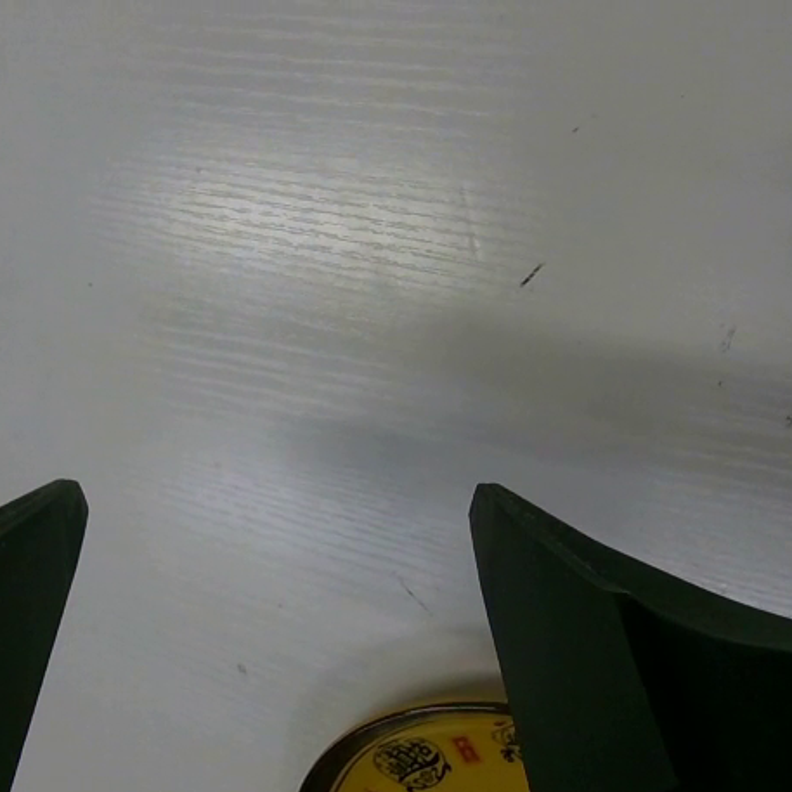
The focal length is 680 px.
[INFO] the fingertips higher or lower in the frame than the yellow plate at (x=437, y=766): higher
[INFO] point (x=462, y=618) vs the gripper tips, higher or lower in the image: lower
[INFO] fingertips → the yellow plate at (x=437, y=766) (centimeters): 12
